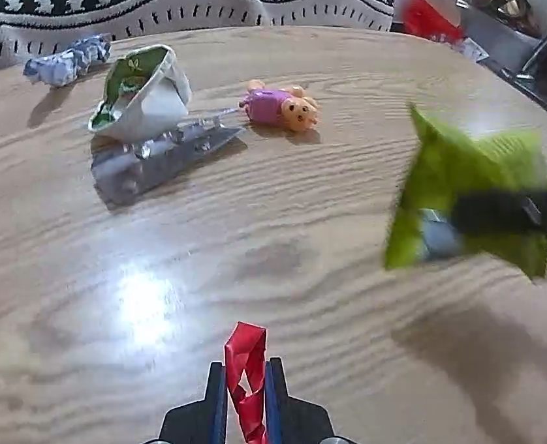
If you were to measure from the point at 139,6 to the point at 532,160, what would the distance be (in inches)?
31.75

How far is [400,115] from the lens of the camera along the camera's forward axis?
0.370 meters

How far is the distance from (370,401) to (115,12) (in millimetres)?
830

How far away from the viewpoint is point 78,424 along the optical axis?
134mm

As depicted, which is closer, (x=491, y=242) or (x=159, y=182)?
(x=491, y=242)

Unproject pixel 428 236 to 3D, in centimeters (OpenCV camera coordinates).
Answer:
(6.8, 0.5, 16.6)

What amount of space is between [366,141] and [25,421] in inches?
11.91

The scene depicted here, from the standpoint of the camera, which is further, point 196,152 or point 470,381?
point 196,152

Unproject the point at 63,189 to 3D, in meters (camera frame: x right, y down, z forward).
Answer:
(-0.133, -0.024, 0.232)

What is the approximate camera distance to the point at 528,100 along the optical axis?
0.541 m

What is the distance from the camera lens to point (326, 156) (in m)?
0.293

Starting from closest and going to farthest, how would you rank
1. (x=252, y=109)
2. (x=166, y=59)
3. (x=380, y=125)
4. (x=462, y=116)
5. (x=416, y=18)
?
1. (x=166, y=59)
2. (x=252, y=109)
3. (x=380, y=125)
4. (x=462, y=116)
5. (x=416, y=18)

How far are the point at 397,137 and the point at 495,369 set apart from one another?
0.705 feet

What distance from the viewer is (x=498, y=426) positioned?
160 millimetres

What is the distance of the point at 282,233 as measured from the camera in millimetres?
231

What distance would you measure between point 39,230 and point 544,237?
0.266 m

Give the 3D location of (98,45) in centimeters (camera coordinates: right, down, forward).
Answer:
(-17.1, -18.6, 35.3)

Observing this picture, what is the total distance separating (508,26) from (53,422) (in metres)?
2.782

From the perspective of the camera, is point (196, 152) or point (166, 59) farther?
point (196, 152)

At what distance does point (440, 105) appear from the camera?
16.29 inches

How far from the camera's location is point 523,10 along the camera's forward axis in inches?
80.63

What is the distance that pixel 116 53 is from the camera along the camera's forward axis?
39.6cm

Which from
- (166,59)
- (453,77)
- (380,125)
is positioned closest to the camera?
(166,59)
